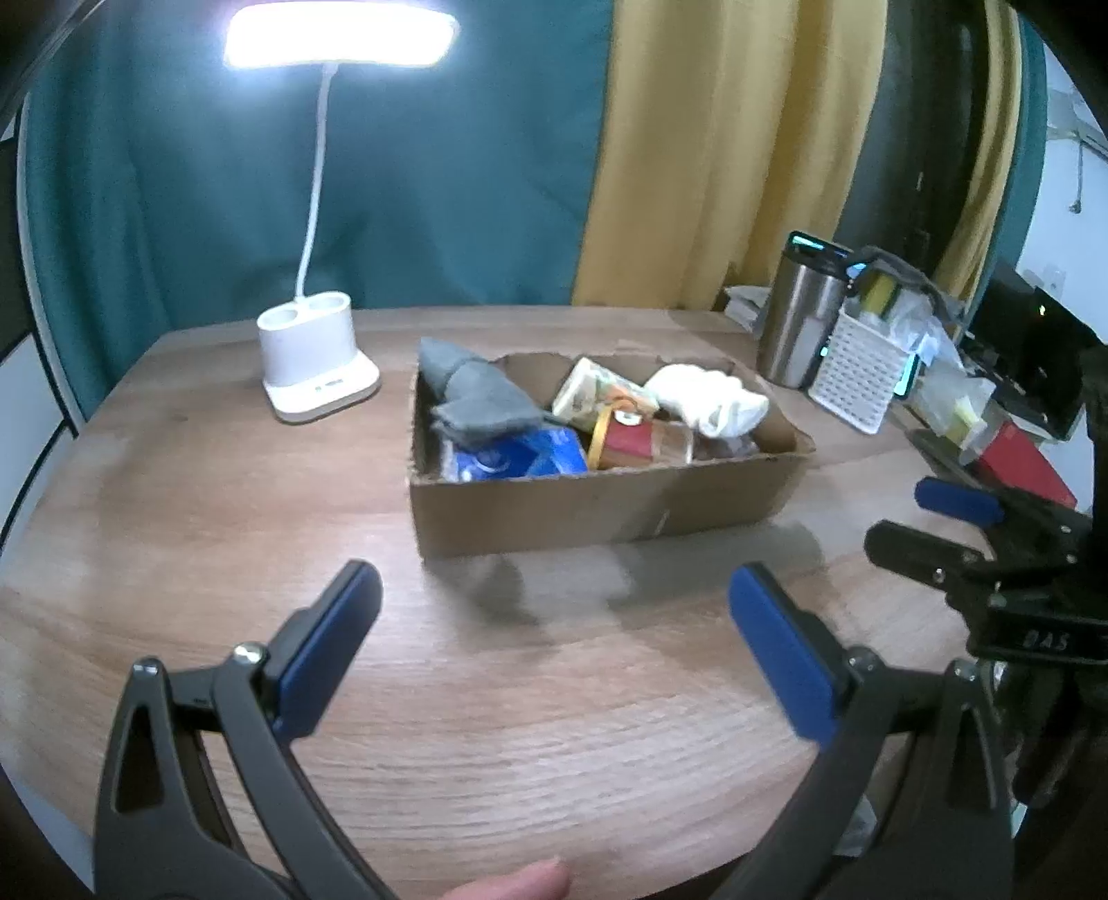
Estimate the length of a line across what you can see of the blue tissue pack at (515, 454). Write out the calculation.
Physical size: about 7.3 cm
Edges: (454, 460), (581, 448)
Size in pixels = sqrt((581 - 454)^2 + (460 - 448)^2) = 128 px
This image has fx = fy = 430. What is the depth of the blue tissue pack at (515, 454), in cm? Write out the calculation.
Distance from the camera = focal length * physical size / size in pixels = 430 * 7.3 / 128 = 24.5 cm
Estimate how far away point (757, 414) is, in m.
0.256
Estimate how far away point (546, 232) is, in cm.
48.0
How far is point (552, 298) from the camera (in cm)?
55.3
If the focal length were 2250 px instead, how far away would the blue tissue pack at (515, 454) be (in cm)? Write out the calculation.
Distance from the camera = focal length * physical size / size in pixels = 2250 * 7.3 / 128 = 128.3 cm
